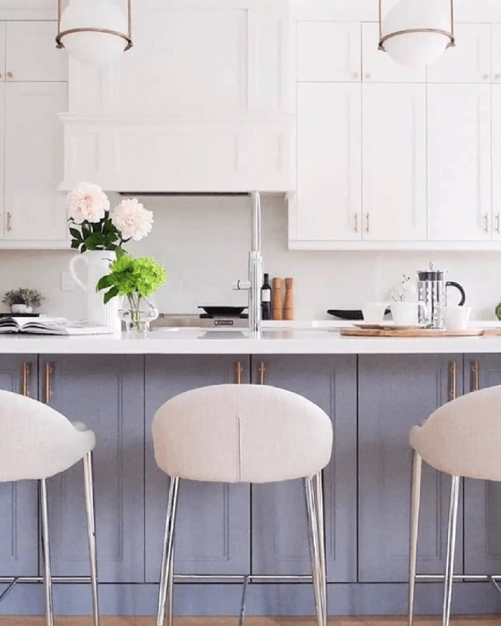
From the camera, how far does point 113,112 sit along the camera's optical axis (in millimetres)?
3938

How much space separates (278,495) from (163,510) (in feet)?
1.16

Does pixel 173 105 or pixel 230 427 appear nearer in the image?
pixel 230 427

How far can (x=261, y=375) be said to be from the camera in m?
2.27

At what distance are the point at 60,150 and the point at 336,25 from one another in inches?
64.7

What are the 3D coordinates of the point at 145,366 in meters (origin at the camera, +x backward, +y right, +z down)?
(-2.29, -0.32, 0.16)

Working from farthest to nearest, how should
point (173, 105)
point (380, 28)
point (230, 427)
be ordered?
point (173, 105) > point (380, 28) > point (230, 427)

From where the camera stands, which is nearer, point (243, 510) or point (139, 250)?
point (243, 510)

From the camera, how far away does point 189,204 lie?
4404 mm

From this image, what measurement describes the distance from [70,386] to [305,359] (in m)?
0.72

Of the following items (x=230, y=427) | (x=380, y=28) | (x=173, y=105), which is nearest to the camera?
(x=230, y=427)

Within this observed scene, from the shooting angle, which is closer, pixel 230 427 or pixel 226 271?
pixel 230 427

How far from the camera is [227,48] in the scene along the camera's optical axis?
13.0 feet

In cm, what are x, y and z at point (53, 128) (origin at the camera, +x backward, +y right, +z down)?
(-404, -106, -99)

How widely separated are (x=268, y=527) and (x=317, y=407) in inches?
26.9

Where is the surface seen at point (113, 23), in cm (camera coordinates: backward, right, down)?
(-216, -39, -83)

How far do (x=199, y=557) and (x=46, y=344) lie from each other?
32.6 inches

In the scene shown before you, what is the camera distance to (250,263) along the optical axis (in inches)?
101

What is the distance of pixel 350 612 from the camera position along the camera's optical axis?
92.3 inches

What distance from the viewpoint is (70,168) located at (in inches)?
155

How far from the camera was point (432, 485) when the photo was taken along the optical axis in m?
2.31

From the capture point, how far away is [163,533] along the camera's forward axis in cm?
229

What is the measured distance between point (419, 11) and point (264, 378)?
3.71ft
